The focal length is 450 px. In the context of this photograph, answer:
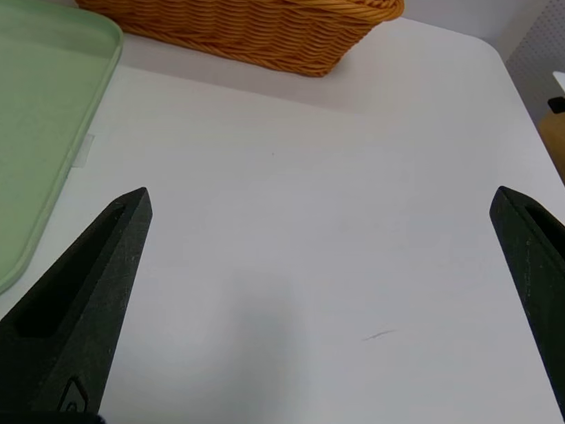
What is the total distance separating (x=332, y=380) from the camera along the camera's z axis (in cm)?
23.9

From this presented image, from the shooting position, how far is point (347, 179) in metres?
0.346

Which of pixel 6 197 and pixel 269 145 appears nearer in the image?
pixel 6 197

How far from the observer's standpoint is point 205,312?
24.7 cm

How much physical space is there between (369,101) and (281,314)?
245 mm

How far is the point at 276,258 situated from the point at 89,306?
198mm

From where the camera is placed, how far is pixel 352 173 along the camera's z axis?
352mm

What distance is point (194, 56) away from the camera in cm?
39.7

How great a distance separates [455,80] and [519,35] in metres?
0.174

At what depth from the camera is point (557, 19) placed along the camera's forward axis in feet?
4.060

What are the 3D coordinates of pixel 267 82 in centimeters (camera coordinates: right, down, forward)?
(-1.4, -11.4, 39.9)

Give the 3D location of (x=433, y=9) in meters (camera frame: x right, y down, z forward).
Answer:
(0.181, -0.241, 0.540)

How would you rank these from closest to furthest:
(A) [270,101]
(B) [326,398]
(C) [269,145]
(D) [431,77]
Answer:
1. (B) [326,398]
2. (C) [269,145]
3. (A) [270,101]
4. (D) [431,77]

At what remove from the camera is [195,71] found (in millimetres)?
383

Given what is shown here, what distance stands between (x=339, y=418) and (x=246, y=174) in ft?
0.567

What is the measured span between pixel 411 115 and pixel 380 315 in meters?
0.224

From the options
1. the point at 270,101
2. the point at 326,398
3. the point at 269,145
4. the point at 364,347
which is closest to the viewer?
the point at 326,398

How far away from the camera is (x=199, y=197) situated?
298 millimetres

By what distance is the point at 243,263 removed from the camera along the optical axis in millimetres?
274

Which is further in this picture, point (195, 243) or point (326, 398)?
point (195, 243)

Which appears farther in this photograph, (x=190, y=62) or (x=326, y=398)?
(x=190, y=62)

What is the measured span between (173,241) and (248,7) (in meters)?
0.195

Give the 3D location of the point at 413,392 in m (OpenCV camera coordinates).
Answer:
(0.073, 0.101, 0.246)
